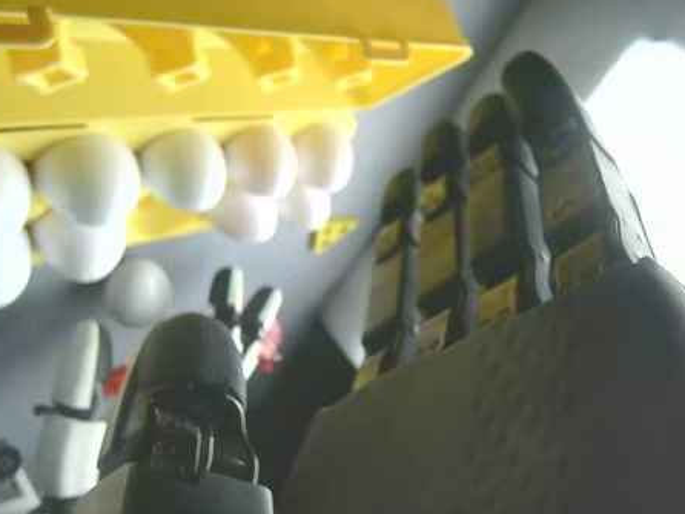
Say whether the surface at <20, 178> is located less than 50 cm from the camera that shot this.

Yes

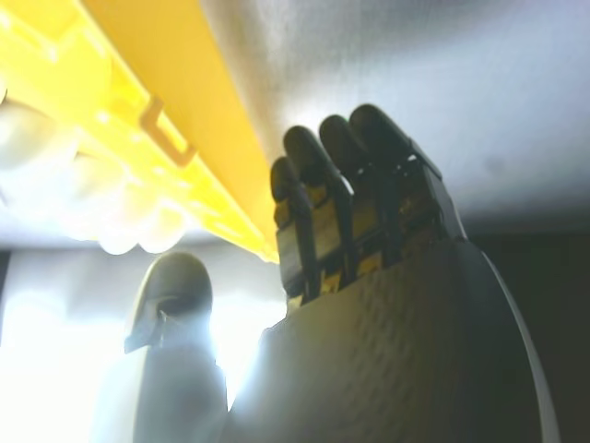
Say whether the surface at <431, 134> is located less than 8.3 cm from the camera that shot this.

No

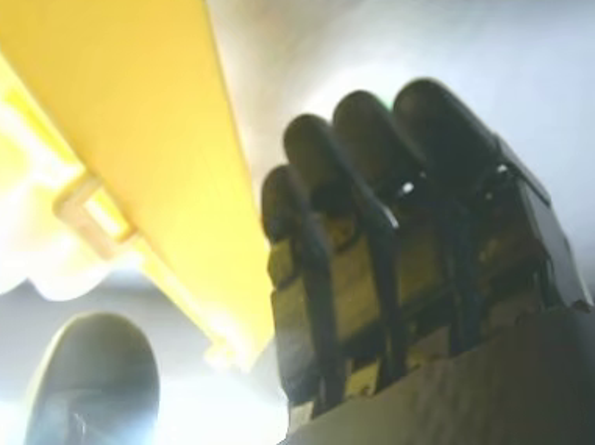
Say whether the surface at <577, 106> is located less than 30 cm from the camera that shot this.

Yes

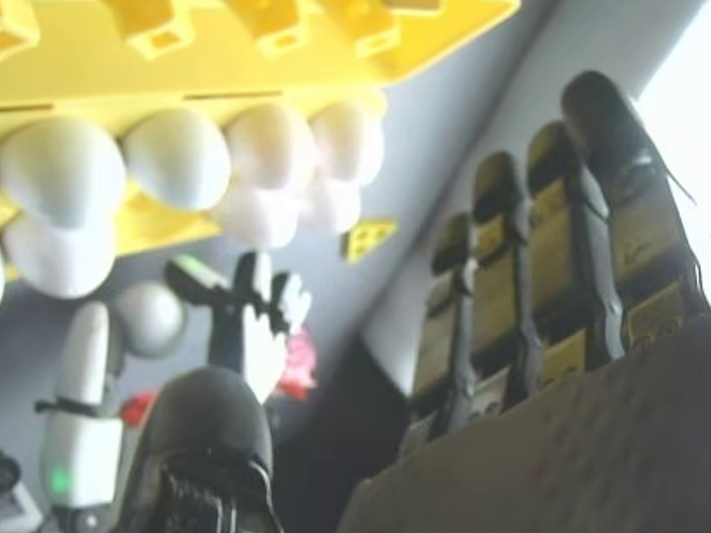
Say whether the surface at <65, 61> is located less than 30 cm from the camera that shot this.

Yes

